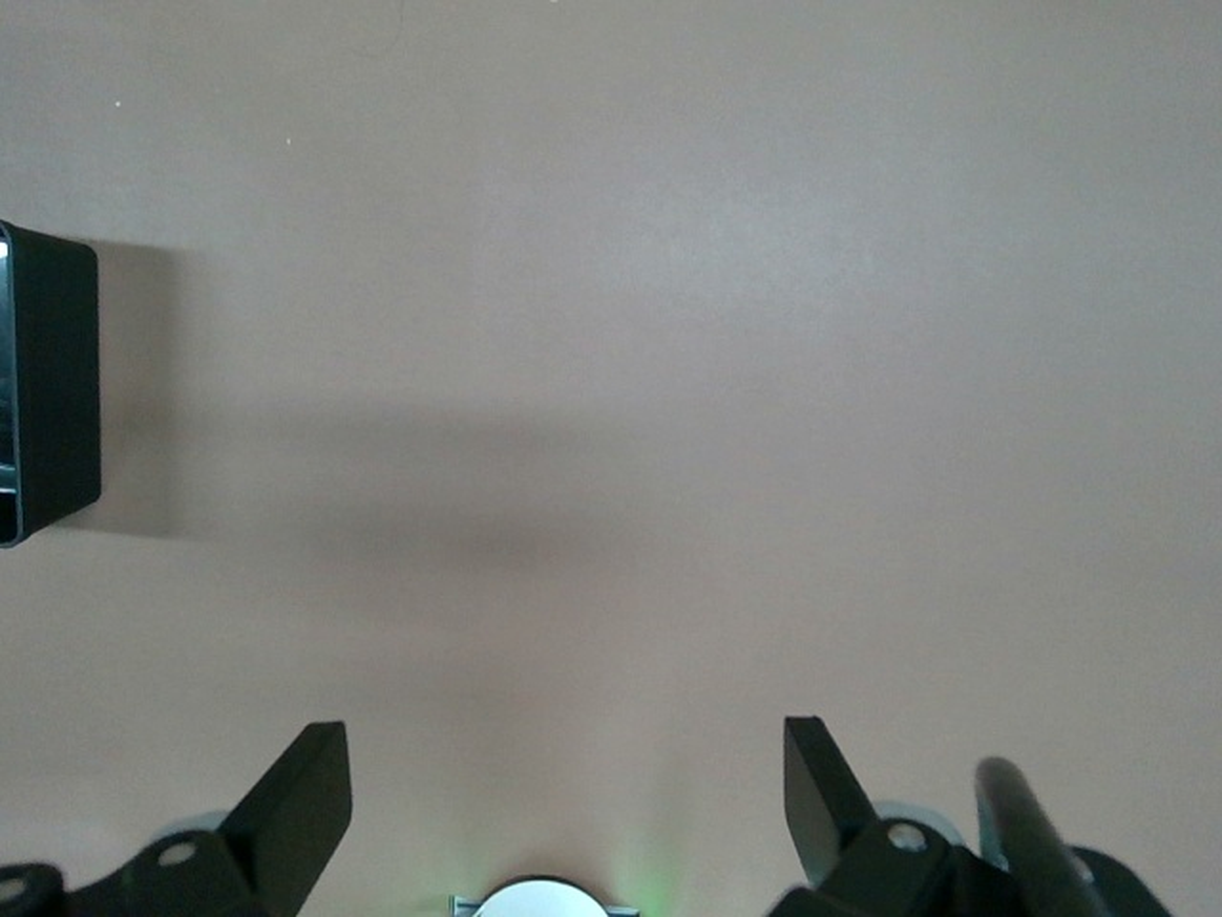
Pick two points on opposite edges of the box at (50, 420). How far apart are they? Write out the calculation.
True size ≈ 22.2 cm
Edge pixels: (50, 235), (50, 524)
Size in the image = 524 - 235 = 289 px
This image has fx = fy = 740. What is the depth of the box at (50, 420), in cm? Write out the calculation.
Depth = focal length · true size / size in the image = 740 · 22.2 / 289 = 56.8 cm
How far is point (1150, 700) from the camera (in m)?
0.68
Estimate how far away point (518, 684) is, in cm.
68.4
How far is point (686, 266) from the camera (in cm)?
61.2
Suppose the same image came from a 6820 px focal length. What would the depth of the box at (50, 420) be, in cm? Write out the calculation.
Depth = focal length · true size / size in the image = 6820 · 22.2 / 289 = 523.9 cm
